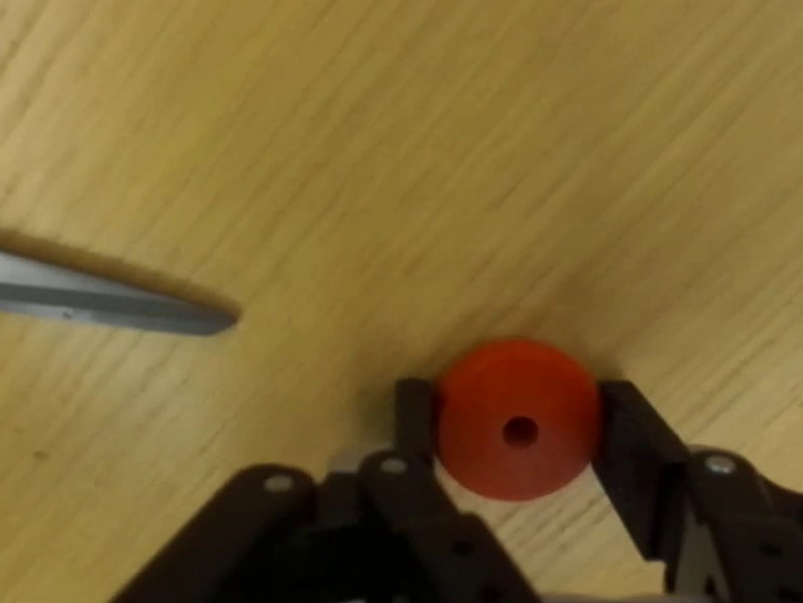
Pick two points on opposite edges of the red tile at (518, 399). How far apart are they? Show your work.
True size ≈ 3.6 cm
Edge pixels: (518, 338), (518, 501)
Apparent size = 501 - 338 = 163 px
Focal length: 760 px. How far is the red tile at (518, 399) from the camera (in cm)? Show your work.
Distance from the camera = focal length * true size / apparent size = 760 * 3.6 / 163 = 16.8 cm
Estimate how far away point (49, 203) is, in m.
0.15
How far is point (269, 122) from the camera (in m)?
0.15
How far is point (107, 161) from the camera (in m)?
0.15
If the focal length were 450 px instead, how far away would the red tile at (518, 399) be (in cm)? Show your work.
Distance from the camera = focal length * true size / apparent size = 450 * 3.6 / 163 = 9.9 cm
